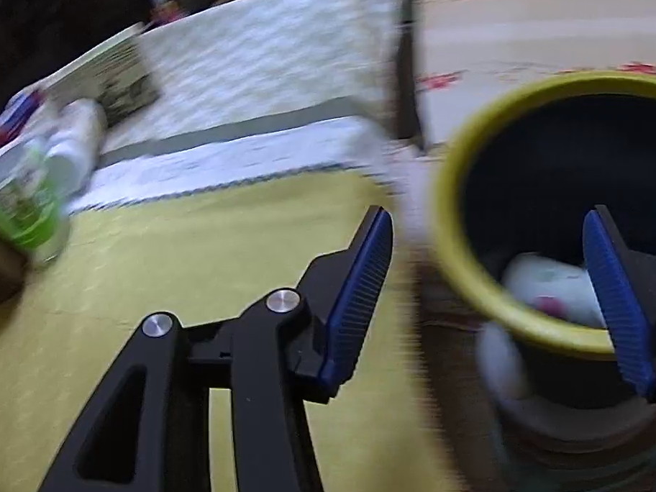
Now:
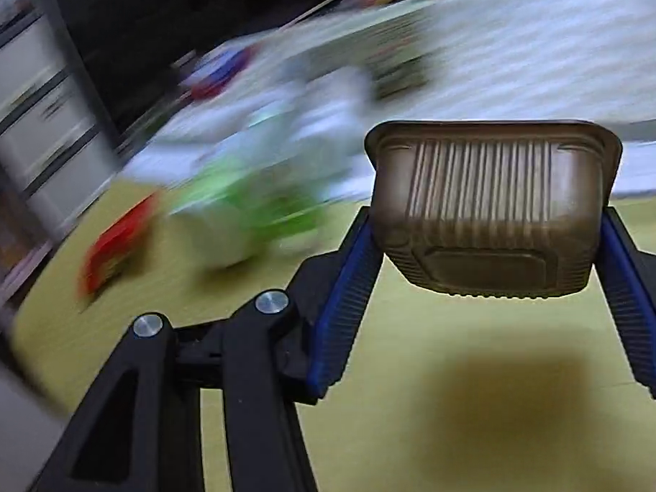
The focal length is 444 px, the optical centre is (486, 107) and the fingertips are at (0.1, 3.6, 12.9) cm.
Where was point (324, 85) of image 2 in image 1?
[62, 117]
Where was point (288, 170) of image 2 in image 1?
[15, 191]
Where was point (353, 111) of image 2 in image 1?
[80, 138]
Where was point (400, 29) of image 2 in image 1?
[116, 54]
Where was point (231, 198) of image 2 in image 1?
out of view
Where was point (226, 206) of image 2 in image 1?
out of view
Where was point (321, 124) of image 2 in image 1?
[51, 150]
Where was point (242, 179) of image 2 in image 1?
out of view
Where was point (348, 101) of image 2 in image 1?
[73, 130]
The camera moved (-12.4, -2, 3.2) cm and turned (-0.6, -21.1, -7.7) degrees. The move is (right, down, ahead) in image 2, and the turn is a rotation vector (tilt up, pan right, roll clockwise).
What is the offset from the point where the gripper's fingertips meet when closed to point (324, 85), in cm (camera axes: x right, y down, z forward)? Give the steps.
Same point in image 1: (62, 117)
Lens distortion: too large to triangulate
Depth by eye: about 33.3 cm
Right of the camera: about -12.8 cm
Down from the camera: about -1.7 cm
From the fingertips = (right, down, depth) - fingertips = (-12.8, -1.7, 33.3) - (0.1, 3.6, 12.9) = (-12.9, -5.3, 20.4) cm
If I closed now, would that point be between the fingertips? no
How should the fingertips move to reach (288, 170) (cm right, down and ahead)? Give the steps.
Same point in image 1: (15, 191)
Lens distortion: noticeable, but triangulation still works here
With the camera's turn undone = (15, 191) rotated by (0.6, 21.1, 7.7) degrees = (269, 127)
Parallax in y = 127 - 170 = -43 px
Pixels from centre = 127 - 107 = 20 px
Depth = (focal length * move down - pixels from centre * move ahead) / parallax = (444 * (-2) - 20 * 3.2) / (-43) = (-888 - 64) / (-43) = -952 / (-43) = 22.1 cm
Right of the camera: about -10.7 cm
Down from the camera: about 3.4 cm
From the fingertips = (right, down, depth) - fingertips = (-10.7, 3.4, 22.1) - (0.1, 3.6, 12.9) = (-10.8, -0.2, 9.2) cm
If I closed now, would that point be between the fingertips? no
